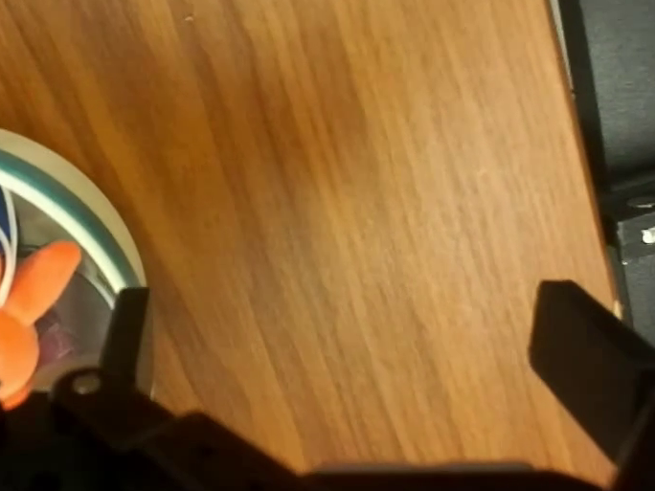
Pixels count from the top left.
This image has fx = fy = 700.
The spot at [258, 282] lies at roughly 24 centimeters from the camera.
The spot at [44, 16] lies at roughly 20 centimeters from the camera.
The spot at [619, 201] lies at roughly 27 centimeters from the camera.
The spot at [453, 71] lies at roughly 23 centimeters from the camera.
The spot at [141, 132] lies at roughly 22 centimeters from the camera.
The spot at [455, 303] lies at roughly 26 centimeters from the camera.
